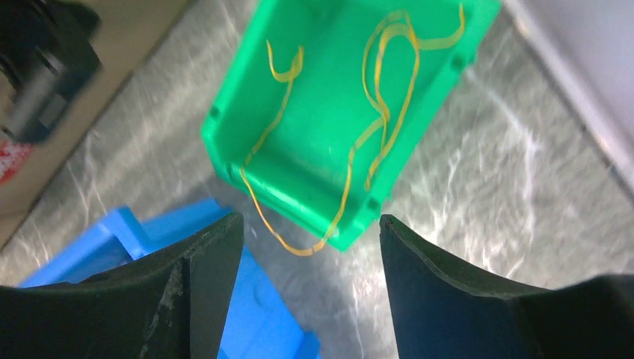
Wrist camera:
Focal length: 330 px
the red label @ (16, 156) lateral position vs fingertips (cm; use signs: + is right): -24.6
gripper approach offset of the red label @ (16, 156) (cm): 10.0
